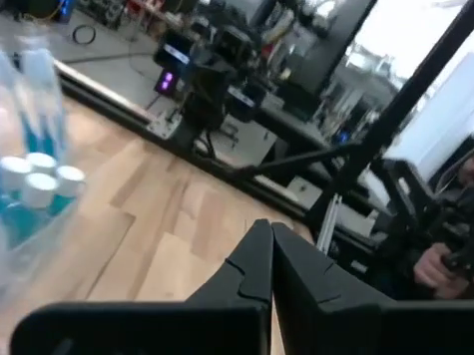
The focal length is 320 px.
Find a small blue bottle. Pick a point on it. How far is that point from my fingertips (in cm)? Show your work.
Where the fingertips would meet: at (270, 234), depth ~ 11.0 cm
Small blue bottle: at (68, 189), depth ~ 28.1 cm
Forward = object depth - fingertip depth = 28.1 - 11.0 = 17.1 cm
Right of the fingertips ~ -16.0 cm
Down from the fingertips ~ -0.9 cm
Distance = sqrt(forward**2 + right**2 + down**2) = sqrt(17.1**2 + (-16.0)**2 + (-0.9)**2) = 23.4 cm
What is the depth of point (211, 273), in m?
0.391
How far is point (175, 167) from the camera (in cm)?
55.5
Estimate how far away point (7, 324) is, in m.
0.238
